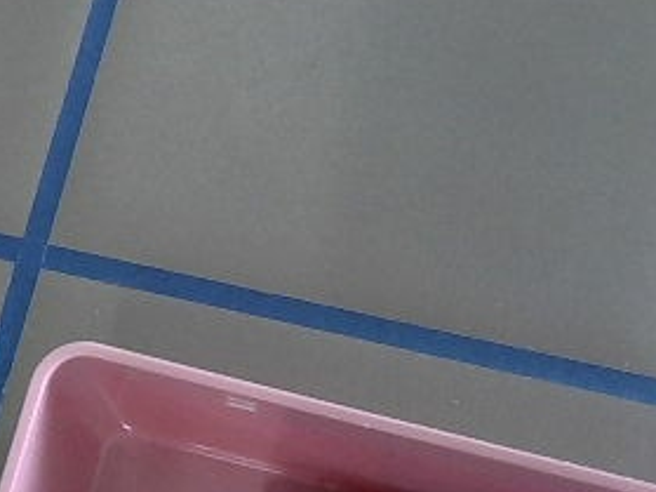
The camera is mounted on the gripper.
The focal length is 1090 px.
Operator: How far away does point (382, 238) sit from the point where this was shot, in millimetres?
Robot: about 428 mm
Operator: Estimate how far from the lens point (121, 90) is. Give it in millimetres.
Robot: about 437 mm
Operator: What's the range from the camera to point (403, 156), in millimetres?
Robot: about 439 mm
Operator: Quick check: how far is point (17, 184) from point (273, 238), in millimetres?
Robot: about 103 mm
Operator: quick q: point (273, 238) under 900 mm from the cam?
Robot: yes
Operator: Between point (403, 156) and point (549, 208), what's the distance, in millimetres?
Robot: about 60 mm
